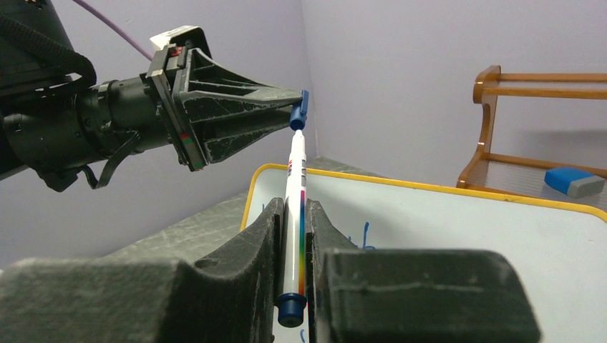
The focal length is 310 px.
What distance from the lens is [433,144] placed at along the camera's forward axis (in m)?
0.704

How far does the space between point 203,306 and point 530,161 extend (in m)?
0.581

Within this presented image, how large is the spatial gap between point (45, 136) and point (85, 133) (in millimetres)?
26

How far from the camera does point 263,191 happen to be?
380 mm

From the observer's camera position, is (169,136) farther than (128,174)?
No

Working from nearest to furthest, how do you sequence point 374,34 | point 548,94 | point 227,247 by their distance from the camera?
1. point 227,247
2. point 548,94
3. point 374,34

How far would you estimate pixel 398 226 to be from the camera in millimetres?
298

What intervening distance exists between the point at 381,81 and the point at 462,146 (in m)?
0.241

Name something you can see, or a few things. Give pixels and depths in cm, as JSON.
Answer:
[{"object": "white marker", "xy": [295, 186], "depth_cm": 15.5}, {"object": "cap", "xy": [299, 113], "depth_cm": 21.7}, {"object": "board", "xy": [466, 229], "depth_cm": 27.0}]

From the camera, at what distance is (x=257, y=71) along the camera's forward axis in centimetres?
82.9

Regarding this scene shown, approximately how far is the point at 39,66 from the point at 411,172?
72.4 cm

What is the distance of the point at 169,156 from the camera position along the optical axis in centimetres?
73.2

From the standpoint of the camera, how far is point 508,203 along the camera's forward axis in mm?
259

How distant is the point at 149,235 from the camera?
2.396 feet

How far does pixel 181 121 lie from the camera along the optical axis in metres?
0.212

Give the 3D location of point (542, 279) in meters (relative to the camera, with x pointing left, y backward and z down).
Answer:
(-0.181, -0.238, 0.085)

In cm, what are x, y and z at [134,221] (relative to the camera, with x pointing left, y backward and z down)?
(40.4, -71.5, 12.0)
